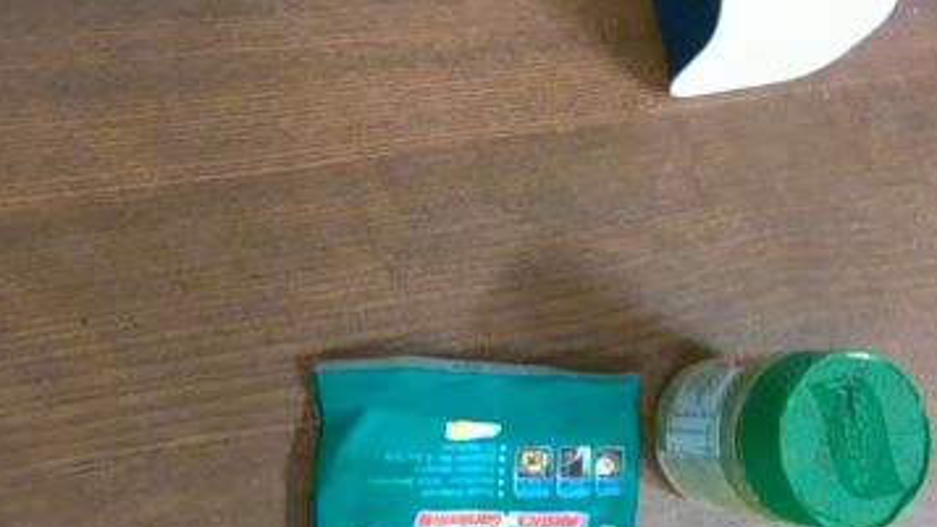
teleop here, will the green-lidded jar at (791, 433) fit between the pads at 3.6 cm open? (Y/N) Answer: N
